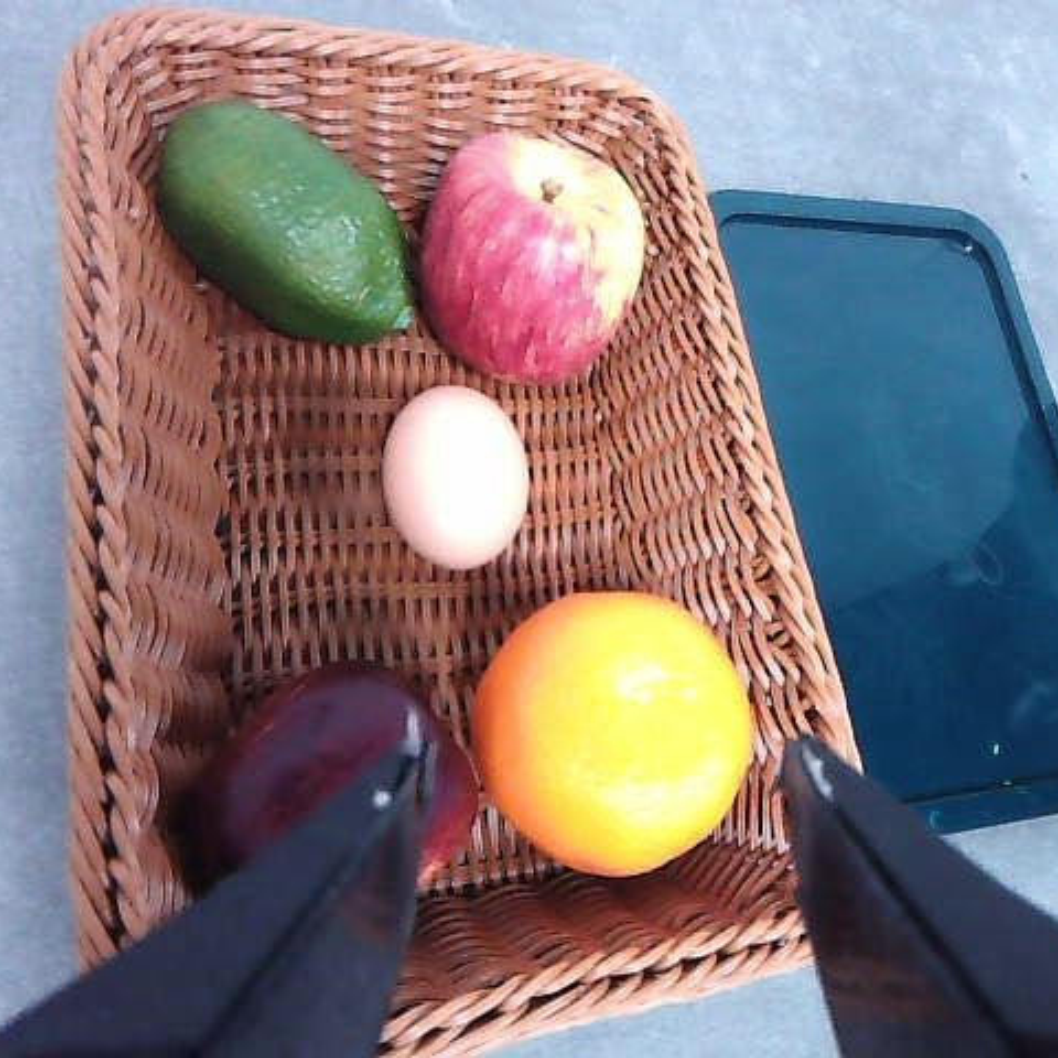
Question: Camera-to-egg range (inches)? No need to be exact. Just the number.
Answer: 12

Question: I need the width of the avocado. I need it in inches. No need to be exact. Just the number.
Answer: 2

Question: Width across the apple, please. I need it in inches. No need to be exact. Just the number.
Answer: 3

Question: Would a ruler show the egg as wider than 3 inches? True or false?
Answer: False.

